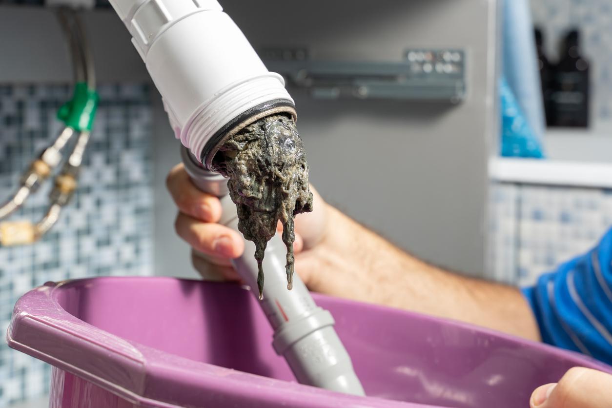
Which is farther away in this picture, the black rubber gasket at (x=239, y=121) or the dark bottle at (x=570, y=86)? the dark bottle
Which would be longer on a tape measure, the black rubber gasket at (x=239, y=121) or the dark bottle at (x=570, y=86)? the dark bottle
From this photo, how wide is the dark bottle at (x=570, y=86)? approx. 6.4 cm
